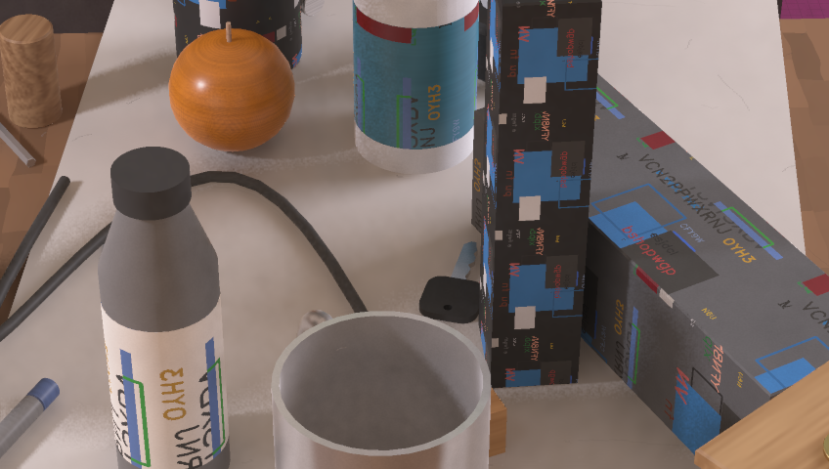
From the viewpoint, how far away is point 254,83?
108.1cm

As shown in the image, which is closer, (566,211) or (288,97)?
(566,211)

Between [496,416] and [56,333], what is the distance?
0.693 ft

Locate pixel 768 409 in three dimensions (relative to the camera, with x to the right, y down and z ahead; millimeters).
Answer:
(124, 61, 781)

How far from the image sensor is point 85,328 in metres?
1.007

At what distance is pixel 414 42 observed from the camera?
1.055 meters

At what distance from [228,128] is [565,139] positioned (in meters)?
0.241

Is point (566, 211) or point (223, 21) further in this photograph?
point (223, 21)

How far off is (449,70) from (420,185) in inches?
2.40

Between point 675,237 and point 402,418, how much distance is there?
14.5 cm

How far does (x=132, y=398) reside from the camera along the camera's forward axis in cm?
89.0

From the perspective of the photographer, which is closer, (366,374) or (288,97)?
(366,374)

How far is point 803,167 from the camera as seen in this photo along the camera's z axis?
1.111 m

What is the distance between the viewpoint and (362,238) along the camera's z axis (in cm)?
106.0

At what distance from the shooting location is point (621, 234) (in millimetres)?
954

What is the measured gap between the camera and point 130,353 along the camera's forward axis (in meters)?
0.875

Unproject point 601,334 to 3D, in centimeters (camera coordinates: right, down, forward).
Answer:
(8.2, 4.4, 98.4)
